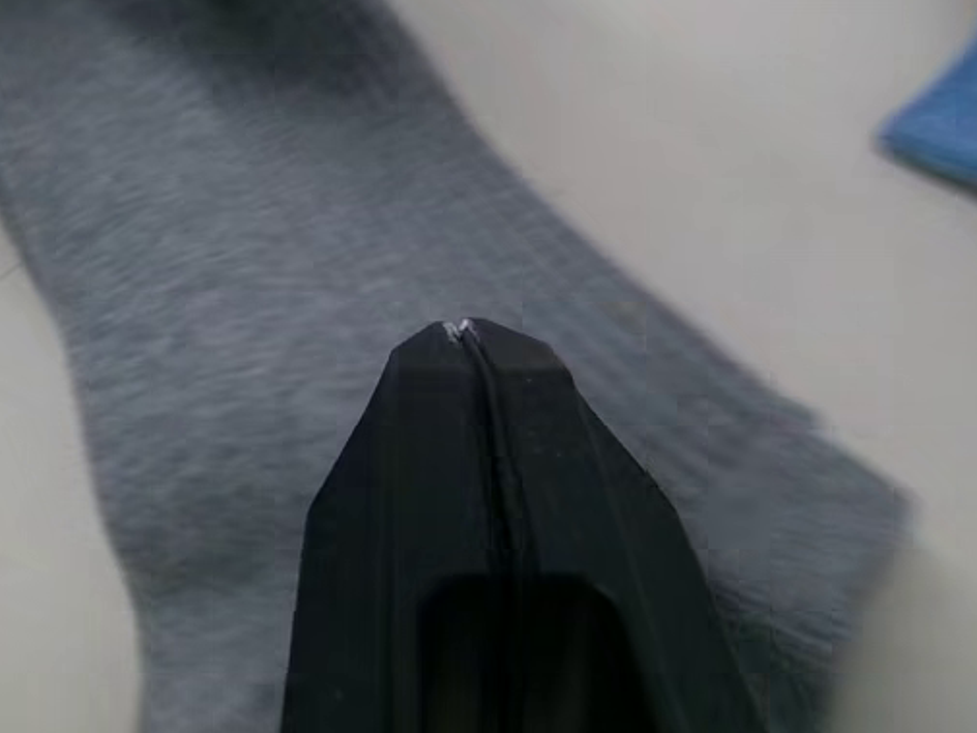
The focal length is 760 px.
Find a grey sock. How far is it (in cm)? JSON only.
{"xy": [246, 192], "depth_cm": 12.5}
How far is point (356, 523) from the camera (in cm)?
6.3
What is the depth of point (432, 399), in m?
0.073
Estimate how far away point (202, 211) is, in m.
0.123
